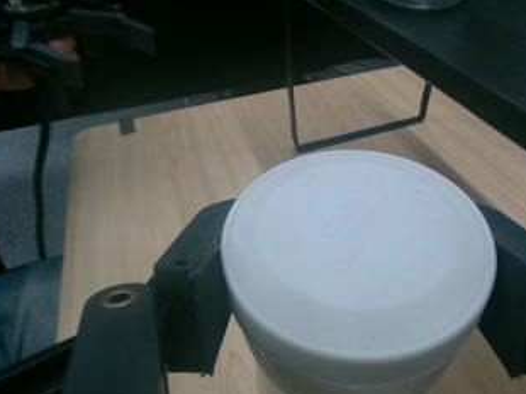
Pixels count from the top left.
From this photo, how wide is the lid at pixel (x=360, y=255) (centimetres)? Around 5.9 cm.
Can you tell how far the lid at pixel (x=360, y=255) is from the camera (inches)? Around 3.2 in.
